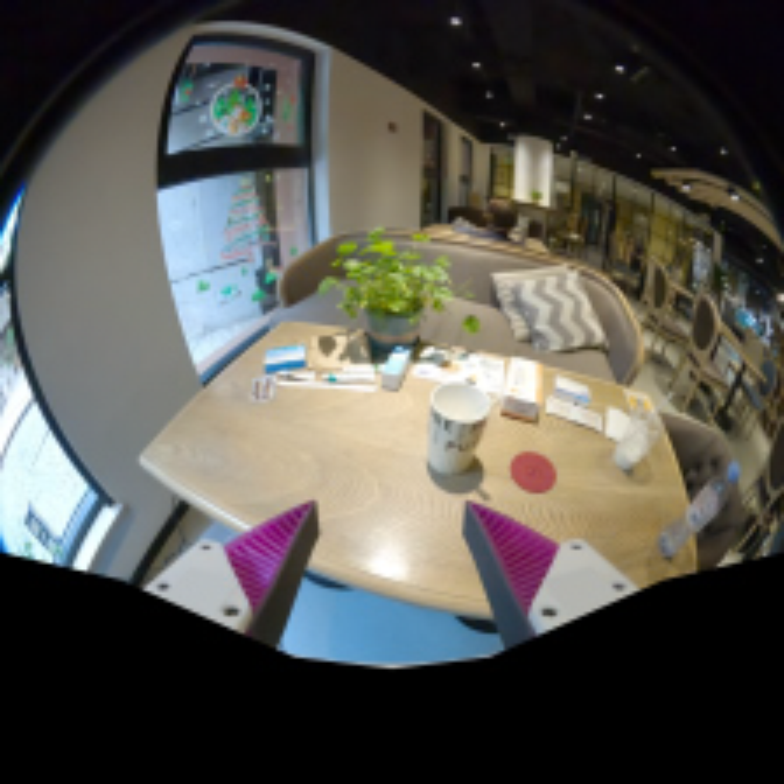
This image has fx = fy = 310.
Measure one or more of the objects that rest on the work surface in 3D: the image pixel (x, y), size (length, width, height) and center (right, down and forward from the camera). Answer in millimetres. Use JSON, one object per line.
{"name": "white paper cup", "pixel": [460, 414], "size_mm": [93, 91, 130], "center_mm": [102, 63, 471]}

